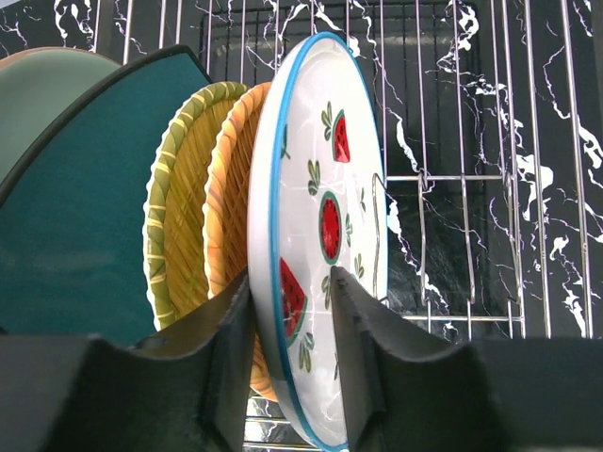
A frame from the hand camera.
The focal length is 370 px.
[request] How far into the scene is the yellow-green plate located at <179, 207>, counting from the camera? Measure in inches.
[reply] 6
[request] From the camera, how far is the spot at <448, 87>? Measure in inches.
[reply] 13
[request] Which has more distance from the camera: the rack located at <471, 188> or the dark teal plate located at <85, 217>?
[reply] rack
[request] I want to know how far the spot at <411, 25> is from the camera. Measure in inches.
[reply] 13
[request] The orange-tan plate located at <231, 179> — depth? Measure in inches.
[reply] 6
